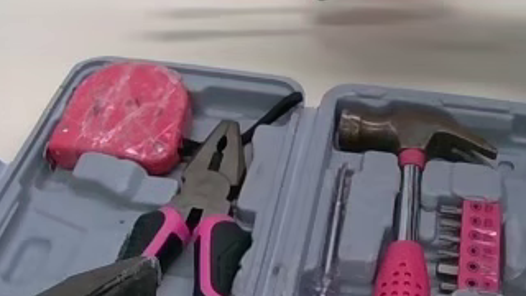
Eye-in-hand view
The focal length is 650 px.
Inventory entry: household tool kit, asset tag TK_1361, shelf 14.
open gripper how much for the pink tape measure at <117, 117> in centimetres? roughly 5.8 centimeters
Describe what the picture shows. An open grey plastic tool case lies on a pale surface, holding a pink tape measure, pliers with pink and black handles, a hammer with a pink grip and a pink holder of screwdriver bits.
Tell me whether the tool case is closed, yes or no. No, it's open.
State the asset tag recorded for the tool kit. The asset tag is TK_1361.
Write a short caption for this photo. Pink hand tools in a grey case
